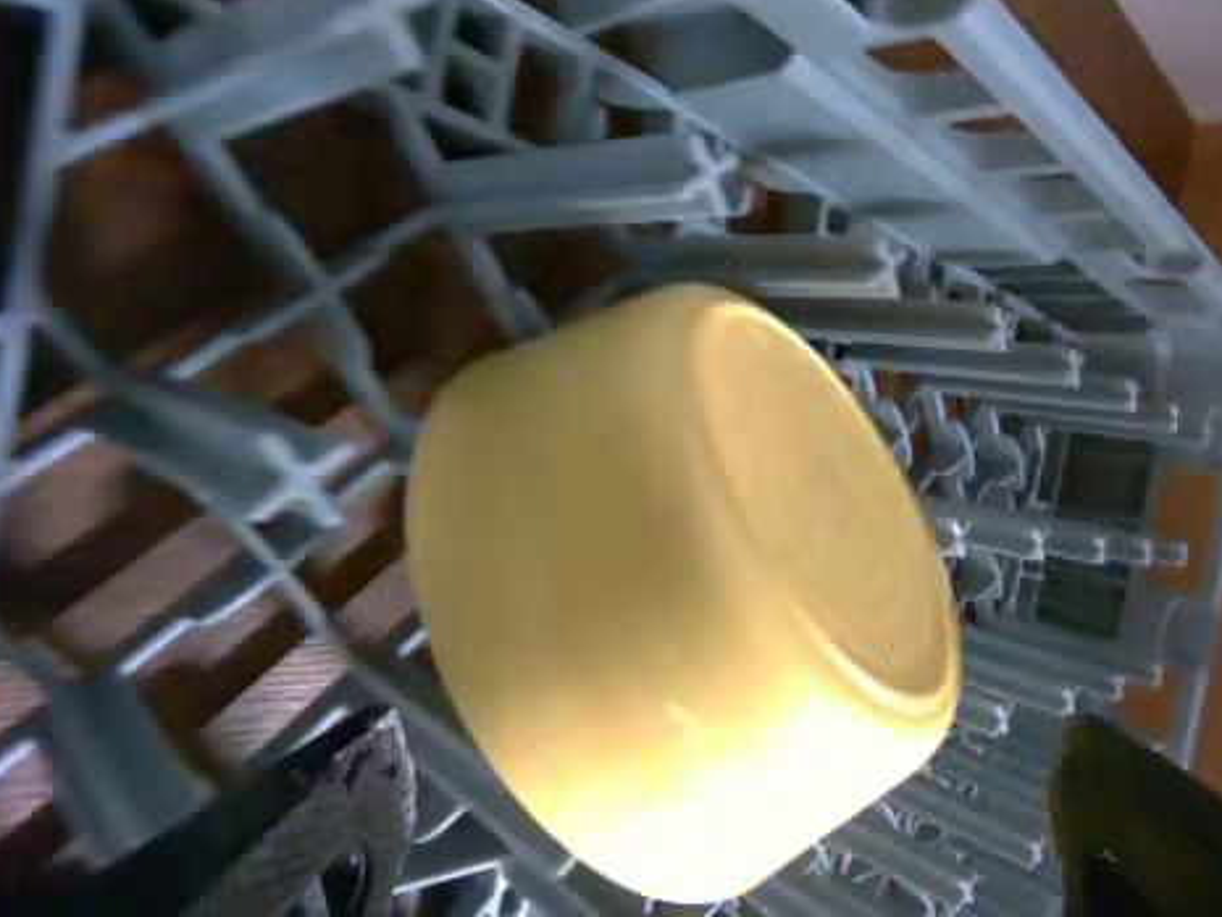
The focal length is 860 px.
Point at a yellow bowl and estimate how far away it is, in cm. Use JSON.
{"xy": [687, 589], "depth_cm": 12.6}
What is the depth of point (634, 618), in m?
0.13
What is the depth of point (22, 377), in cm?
14.3
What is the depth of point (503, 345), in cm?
20.5
